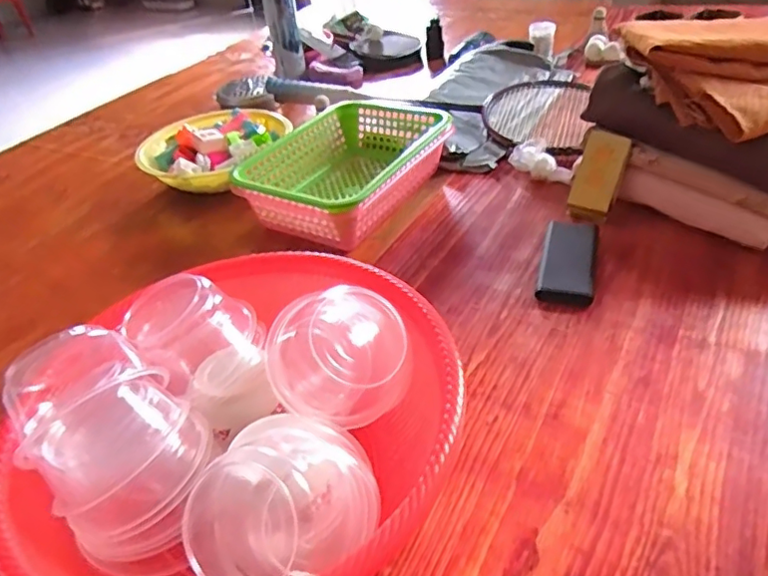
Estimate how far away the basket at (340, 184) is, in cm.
87.3
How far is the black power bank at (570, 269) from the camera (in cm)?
70.4
